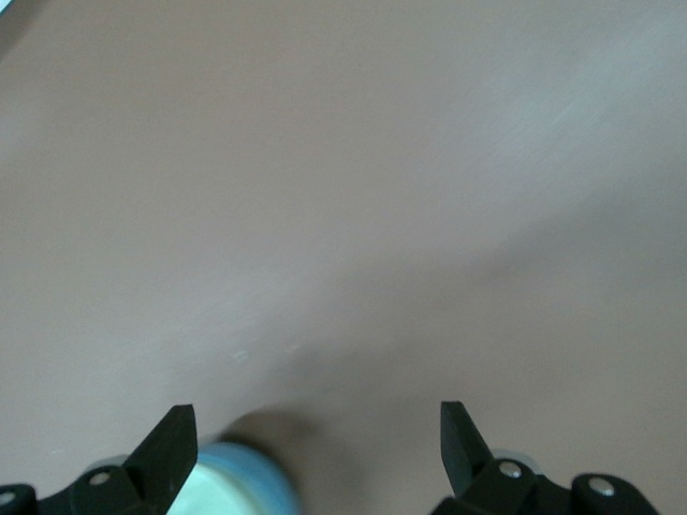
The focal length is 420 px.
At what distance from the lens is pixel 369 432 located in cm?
30.8

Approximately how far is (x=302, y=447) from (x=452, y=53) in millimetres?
304

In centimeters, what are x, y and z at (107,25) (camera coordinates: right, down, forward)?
(-19.2, -18.8, 33.1)

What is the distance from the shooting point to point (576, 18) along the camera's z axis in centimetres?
24.1

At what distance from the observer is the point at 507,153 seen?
26.0cm

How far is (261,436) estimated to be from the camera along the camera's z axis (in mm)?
333

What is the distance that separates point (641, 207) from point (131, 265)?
373 mm

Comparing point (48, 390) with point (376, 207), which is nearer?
point (376, 207)

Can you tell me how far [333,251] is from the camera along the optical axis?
300 mm

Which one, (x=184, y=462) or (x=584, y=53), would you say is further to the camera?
(x=584, y=53)

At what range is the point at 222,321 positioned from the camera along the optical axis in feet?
1.087

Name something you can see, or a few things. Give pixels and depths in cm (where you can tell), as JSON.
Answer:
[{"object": "blue bowl", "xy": [258, 480], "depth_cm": 30.5}, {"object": "green bowl", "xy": [199, 501]}]

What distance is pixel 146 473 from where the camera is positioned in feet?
0.375

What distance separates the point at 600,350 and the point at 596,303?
0.030 metres

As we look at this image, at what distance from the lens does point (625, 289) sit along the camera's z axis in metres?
0.250

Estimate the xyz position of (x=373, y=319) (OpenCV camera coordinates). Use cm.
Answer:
(1.9, 4.3, 29.7)

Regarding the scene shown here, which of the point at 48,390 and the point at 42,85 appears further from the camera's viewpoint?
the point at 48,390

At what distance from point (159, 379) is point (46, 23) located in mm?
315
